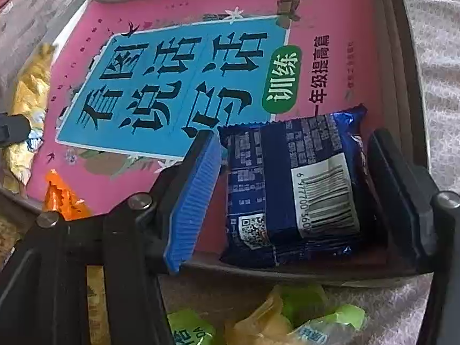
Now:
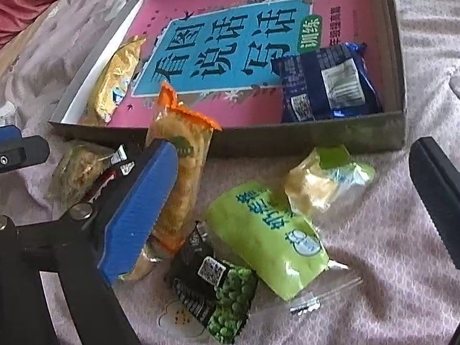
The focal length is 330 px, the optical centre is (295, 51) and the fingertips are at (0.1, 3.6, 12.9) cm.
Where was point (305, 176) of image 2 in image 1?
[258, 340]
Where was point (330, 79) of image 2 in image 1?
[304, 190]
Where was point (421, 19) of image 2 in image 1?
[446, 64]
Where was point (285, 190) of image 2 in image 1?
out of view
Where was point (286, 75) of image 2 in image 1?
[236, 167]
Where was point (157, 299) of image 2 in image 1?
out of view
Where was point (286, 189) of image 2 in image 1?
out of view
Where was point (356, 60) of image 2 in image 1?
[349, 147]
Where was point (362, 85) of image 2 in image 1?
[355, 203]
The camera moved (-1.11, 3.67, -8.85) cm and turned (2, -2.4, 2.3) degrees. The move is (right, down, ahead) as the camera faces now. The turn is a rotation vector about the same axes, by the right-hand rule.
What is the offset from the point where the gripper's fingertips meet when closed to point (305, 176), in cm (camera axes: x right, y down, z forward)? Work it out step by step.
In image 1: (258, 340)
Lens distortion: too large to triangulate
Depth: about 16.6 cm
Right of the camera: about 0.6 cm
Down from the camera: about 6.6 cm
Offset = (right, down, depth) - fingertips = (0.6, 6.6, 16.6) - (0.1, 3.6, 12.9) = (0.5, 3.0, 3.7) cm
Between the fingers? no
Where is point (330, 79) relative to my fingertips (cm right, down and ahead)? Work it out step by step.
In image 1: (304, 190)
Lens distortion: small
Corrected for the turn = (304, 190) rotated by (-2, 2.4, -2.3) degrees = (324, 203)
Shift in y = 203 - 79 = 124 px
Pixels from centre = 203 - 51 = 152 px
Depth = (focal length * move down - pixels from centre * move ahead) / shift = (330 * 3.67 - 152 * (-8.85)) / 124 = (1211.1 - (-1345.2)) / 124 = 2556.3 / 124 = 20.6 cm
Right of the camera = (x - centre x) * depth / focal length = (330 - 295) * 20.6 / 330 = 2.2 cm
Down from the camera = (y - centre y) * depth / focal length = (79 - 51) * 20.6 / 330 = 1.7 cm
Offset = (right, down, depth) - fingertips = (2.2, 1.7, 20.6) - (0.1, 3.6, 12.9) = (2.1, -1.9, 7.7) cm
Between the fingers? no
